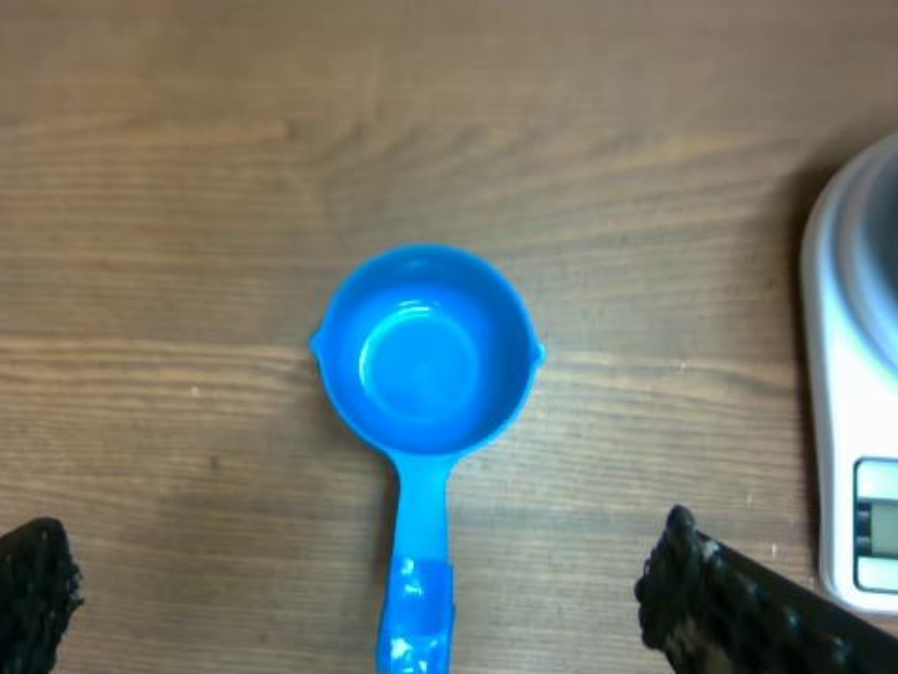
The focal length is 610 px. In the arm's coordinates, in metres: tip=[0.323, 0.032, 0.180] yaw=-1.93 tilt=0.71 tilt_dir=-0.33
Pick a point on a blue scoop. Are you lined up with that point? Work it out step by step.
Blue scoop: pixel (429, 352)
Where the gripper would land if it went straight down: (377, 516)
Error right in the image ≈ 0.024 m
Error up in the image ≈ 0.075 m
Image right, in the arm's axes = (cos(yaw), sin(yaw)) = (cos(-1.93), sin(-1.93)) = (-0.352, -0.936)
Image up, in the arm's axes = (-sin(yaw), cos(yaw)) = (0.936, -0.352)
Move = error right × image right + error up × image up = 0.024 × (-0.352, -0.936) + 0.075 × (0.936, -0.352) = (0.062, -0.049) m
Goal = tip + move = (0.323, 0.032) + (0.062, -0.049) = (0.385, -0.017) m
Distance to move = √(0.062² + (-0.049)²) = 0.079 m
Lined up (within 0.02 m)? 0.079 ≥ 0.02, so no
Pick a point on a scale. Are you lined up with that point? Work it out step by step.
Scale: pixel (885, 358)
Where the gripper would land if it went straight down: (377, 516)
Error right in the image ≈ 0.222 m
Error up in the image ≈ 0.068 m
Image right, in the arm's axes = (cos(yaw), sin(yaw)) = (cos(-1.93), sin(-1.93)) = (-0.352, -0.936)
Image up, in the arm's axes = (-sin(yaw), cos(yaw)) = (0.936, -0.352)
Move = error right × image right + error up × image up = 0.222 × (-0.352, -0.936) + 0.068 × (0.936, -0.352) = (-0.014, -0.232) m
Goal = tip + move = (0.323, 0.032) + (-0.014, -0.232) = (0.309, -0.200) m
Distance to move = √((-0.014)² + (-0.232)²) = 0.232 m
Lined up (within 0.02 m)? 0.232 ≥ 0.02, so no
